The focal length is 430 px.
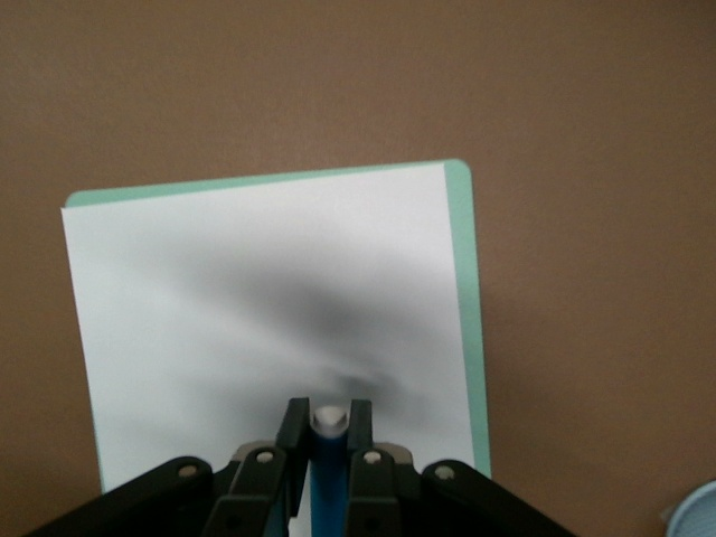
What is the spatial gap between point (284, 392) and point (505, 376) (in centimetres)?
12.5

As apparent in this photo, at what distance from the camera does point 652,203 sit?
242 mm

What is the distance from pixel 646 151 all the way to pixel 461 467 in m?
0.220

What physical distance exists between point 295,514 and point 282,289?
0.130 metres

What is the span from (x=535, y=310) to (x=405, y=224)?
0.088m

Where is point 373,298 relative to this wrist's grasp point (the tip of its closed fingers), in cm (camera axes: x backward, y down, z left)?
(-7.7, -4.4, -1.8)

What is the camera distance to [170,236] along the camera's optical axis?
238 mm

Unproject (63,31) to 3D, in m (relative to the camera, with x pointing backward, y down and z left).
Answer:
(-0.232, -0.129, 0.161)

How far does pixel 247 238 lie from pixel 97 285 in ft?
0.289

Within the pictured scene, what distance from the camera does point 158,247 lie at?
23.9cm

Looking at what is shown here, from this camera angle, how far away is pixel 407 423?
24.5cm

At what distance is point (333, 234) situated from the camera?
0.239 m

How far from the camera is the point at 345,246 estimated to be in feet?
0.786

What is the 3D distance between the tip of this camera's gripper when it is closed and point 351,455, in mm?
43

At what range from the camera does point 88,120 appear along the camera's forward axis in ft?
0.770

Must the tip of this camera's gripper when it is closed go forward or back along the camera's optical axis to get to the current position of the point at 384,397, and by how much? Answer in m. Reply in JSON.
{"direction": "forward", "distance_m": 0.080}

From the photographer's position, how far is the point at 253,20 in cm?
23.3

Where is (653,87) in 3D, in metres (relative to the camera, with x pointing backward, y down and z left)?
(-0.238, -0.101, -0.163)

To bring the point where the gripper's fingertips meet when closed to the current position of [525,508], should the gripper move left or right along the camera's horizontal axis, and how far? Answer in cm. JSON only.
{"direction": "right", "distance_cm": 4.9}

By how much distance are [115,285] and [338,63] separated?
0.174 meters

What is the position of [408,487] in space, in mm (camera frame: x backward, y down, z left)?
(-113, 57, -13)

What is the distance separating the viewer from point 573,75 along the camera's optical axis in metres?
0.237
